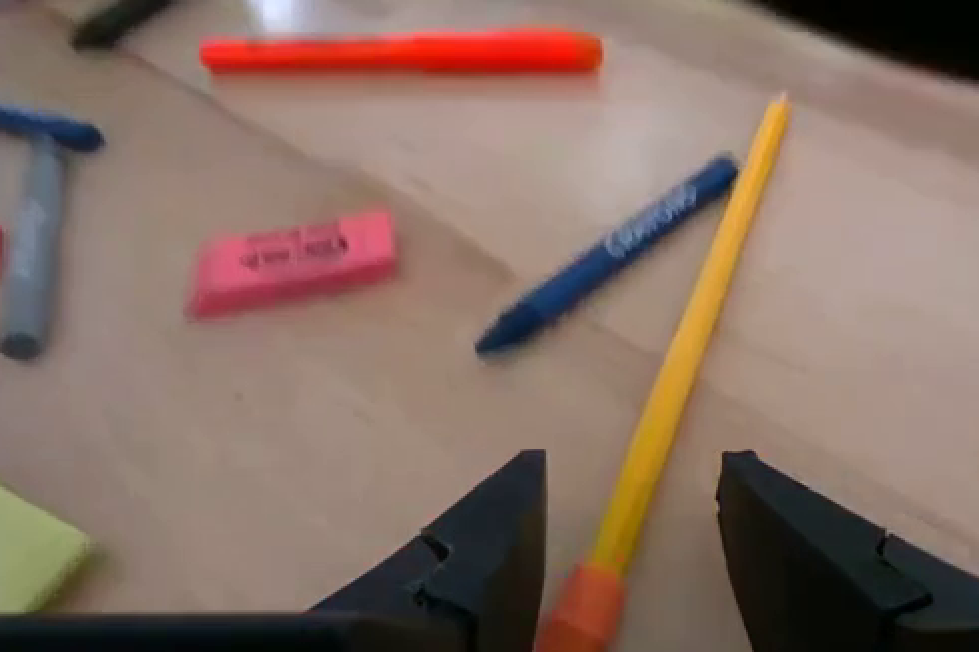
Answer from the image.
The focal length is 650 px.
**Given the blue crayon seen at (620, 247) and the yellow pencil seen at (580, 624), which one is closer to the end-effector's fingertips?**
yellow pencil

**For a robot that picked up the yellow pencil seen at (580, 624), which way would it carry it to reach the pink eraser seen at (259, 269), left or right in the frame?**
left

**To get the pink eraser seen at (259, 269) onto the yellow pencil seen at (580, 624), is the required image direction down or up?**
down

**The pink eraser seen at (259, 269) stays put; to reach it, must the yellow pencil seen at (580, 624) move farther from the camera or closer to it?**
farther

